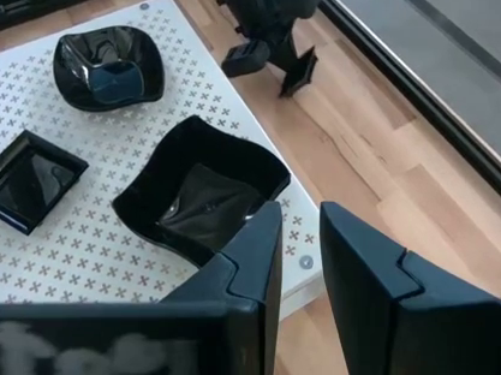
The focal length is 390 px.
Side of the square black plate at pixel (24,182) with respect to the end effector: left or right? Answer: left
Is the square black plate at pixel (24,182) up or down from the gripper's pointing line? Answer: down
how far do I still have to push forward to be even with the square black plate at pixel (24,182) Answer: 16.3 cm
